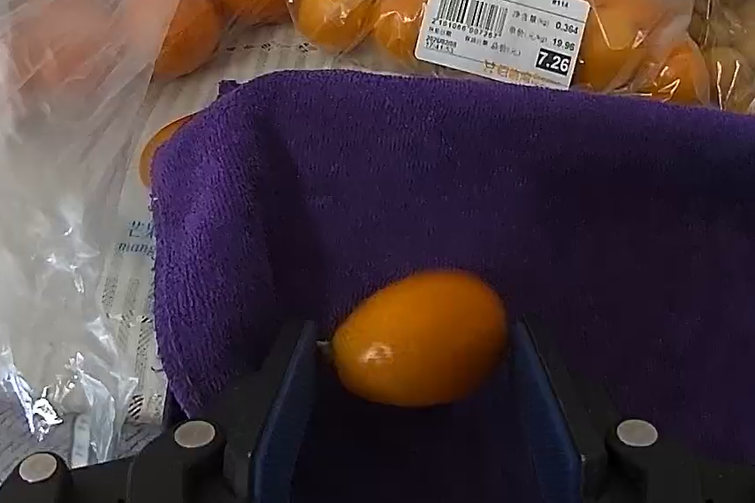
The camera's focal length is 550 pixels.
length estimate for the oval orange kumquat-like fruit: 1.5 in
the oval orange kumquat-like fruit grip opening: 1.1 in
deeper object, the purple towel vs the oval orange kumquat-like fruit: the purple towel
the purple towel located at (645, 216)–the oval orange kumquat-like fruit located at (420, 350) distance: 3.8 in
